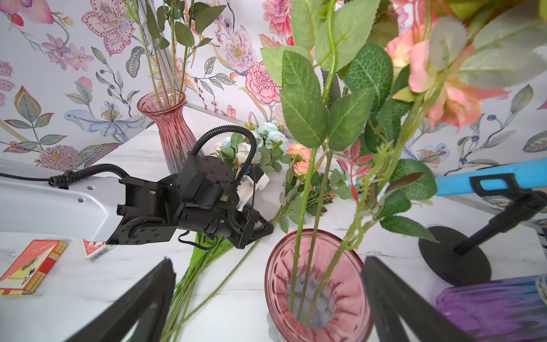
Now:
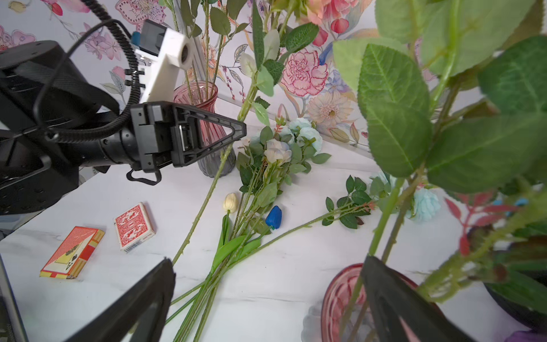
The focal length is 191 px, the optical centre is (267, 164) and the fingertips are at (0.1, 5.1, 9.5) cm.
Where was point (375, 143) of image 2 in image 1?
[290, 121]
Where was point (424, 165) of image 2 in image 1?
[327, 138]
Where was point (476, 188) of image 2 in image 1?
[346, 144]
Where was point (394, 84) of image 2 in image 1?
[301, 78]
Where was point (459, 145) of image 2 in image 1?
[337, 117]
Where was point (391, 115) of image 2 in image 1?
[296, 99]
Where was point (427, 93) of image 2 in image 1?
[318, 83]
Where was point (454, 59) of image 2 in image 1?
[334, 60]
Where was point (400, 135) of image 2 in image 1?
[305, 114]
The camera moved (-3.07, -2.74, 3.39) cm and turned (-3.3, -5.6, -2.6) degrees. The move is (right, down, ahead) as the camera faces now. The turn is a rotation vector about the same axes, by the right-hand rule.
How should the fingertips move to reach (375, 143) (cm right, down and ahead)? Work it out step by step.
Same point in image 1: (290, 121)
Lens distortion: small
Corrected for the turn = (290, 121) rotated by (3.3, 5.6, 2.6) degrees = (312, 110)
Shift in x = 312 - 375 = -63 px
Pixels from centre = 312 - 267 = 45 px
Depth = (focal length * move right - pixels from centre * move ahead) / shift = (191 * (-3.07) - 45 * 3.39) / (-63) = (-586.37 - 152.55) / (-63) = -738.92 / (-63) = 11.7 cm
Right of the camera = (x - centre x) * depth / focal length = (375 - 267) * 11.7 / 191 = 6.6 cm
Down from the camera = (y - centre y) * depth / focal length = (143 - 164) * 11.7 / 191 = -1.3 cm
Offset = (right, down, depth) - fingertips = (6.6, -1.3, 11.7) - (0.1, 5.1, 9.5) = (6.5, -6.4, 2.2) cm
Between the fingers? no
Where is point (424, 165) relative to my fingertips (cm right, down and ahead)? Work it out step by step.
Same point in image 1: (327, 138)
Lens distortion: small
Corrected for the turn = (327, 138) rotated by (3.3, 5.6, 2.6) degrees = (350, 129)
Shift in x = 350 - 424 = -74 px
Pixels from centre = 350 - 267 = 83 px
Depth = (focal length * move right - pixels from centre * move ahead) / shift = (191 * (-3.07) - 83 * 3.39) / (-74) = (-586.37 - 281.37) / (-74) = -867.74 / (-74) = 11.7 cm
Right of the camera = (x - centre x) * depth / focal length = (424 - 267) * 11.7 / 191 = 9.6 cm
Down from the camera = (y - centre y) * depth / focal length = (165 - 164) * 11.7 / 191 = 0.1 cm
Offset = (right, down, depth) - fingertips = (9.6, 0.1, 11.7) - (0.1, 5.1, 9.5) = (9.5, -5.0, 2.2) cm
Between the fingers? no
